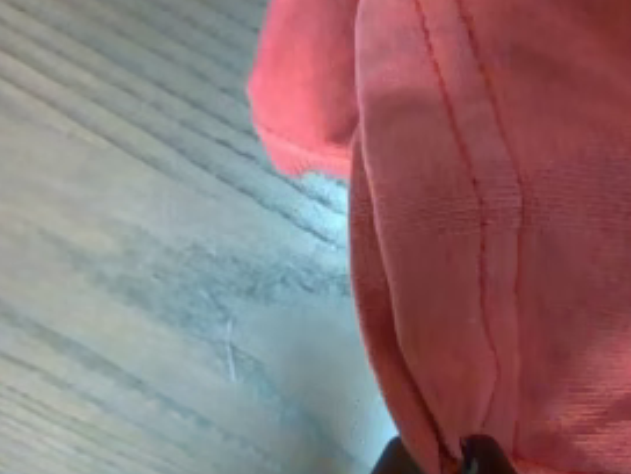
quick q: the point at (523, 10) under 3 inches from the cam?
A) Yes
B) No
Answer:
B) No
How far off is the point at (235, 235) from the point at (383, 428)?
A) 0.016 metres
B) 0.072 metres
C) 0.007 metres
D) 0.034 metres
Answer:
B) 0.072 metres
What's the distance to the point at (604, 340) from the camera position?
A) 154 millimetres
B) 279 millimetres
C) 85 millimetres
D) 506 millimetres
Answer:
A) 154 millimetres
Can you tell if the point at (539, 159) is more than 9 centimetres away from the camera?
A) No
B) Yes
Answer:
B) Yes
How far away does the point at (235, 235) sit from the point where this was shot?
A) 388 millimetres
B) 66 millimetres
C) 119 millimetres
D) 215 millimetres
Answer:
D) 215 millimetres
